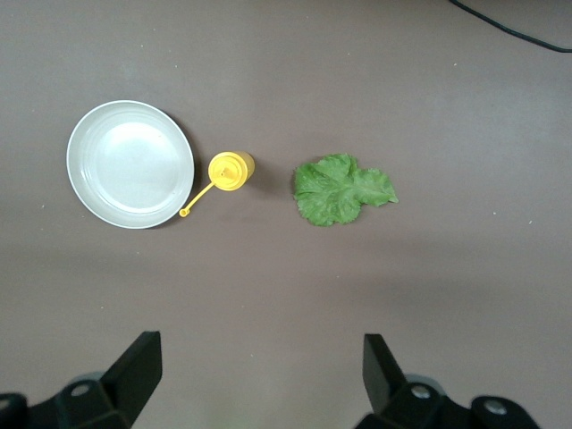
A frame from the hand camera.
Up or down from the gripper's aim in the wrist cam: how far to the leaf? I need it in cm. A rough figure will do. Say it as you would aloud.
=> up: six centimetres
Please say if the leaf is on the left or right of the tool.
=> right
How much does the wrist need to advance for the fingertips to be even with the leaf? I need it in cm. A rough figure will do. Say it as you would aloud.
=> forty centimetres
